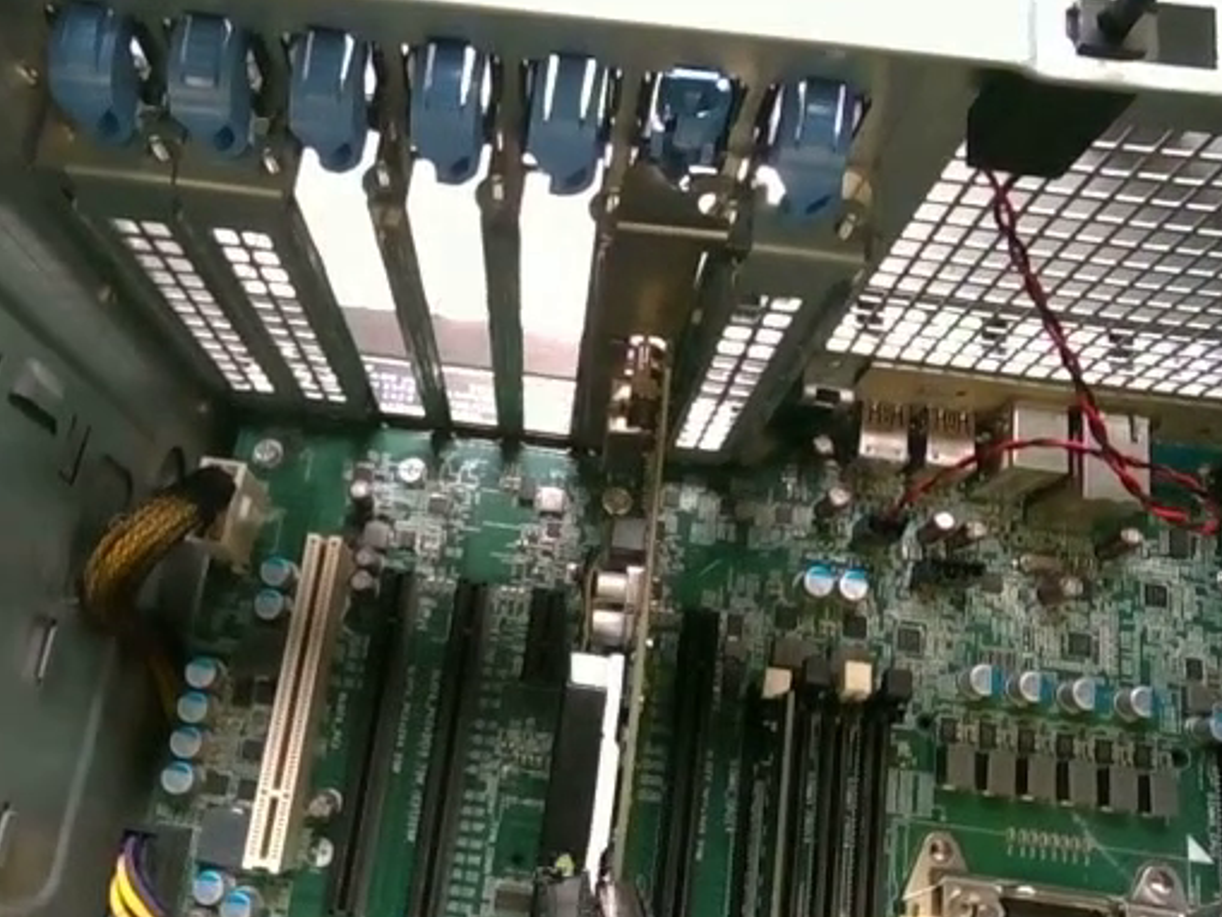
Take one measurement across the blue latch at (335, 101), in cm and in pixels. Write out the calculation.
True size ≈ 1.3 cm
Edges: (289, 100), (365, 102)
Apparent size = √((365 - 289)² + (102 - 100)²) = 76 px
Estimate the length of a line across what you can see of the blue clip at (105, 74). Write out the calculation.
True size ≈ 1.4 cm
Edges: (49, 74), (138, 74)
Apparent size = 138 - 49 = 89 px
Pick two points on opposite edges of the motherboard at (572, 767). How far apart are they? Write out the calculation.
True size ≈ 27.3 cm
Edges: (169, 746), (1219, 802)
Apparent size = √((1219 - 169)² + (802 - 746)²) = 1051 px
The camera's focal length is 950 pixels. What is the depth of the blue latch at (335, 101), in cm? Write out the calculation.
Distance from the camera = focal length × true size / apparent size = 950 × 1.3 / 76 = 16.2 cm
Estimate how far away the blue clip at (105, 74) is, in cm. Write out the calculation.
Distance from the camera = focal length × true size / apparent size = 950 × 1.4 / 89 = 14.9 cm
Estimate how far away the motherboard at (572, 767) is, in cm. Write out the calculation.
Distance from the camera = focal length × true size / apparent size = 950 × 27.3 / 1051 = 24.7 cm
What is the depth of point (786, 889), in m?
0.237
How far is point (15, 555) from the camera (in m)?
0.185
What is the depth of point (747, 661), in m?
0.254
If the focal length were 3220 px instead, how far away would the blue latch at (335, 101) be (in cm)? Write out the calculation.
Distance from the camera = focal length × true size / apparent size = 3220 × 1.3 / 76 = 55.1 cm
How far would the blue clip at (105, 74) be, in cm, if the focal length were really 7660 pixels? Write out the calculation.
Distance from the camera = focal length × true size / apparent size = 7660 × 1.4 / 89 = 120.5 cm
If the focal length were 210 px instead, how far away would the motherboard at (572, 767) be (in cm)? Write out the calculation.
Distance from the camera = focal length × true size / apparent size = 210 × 27.3 / 1051 = 5.5 cm
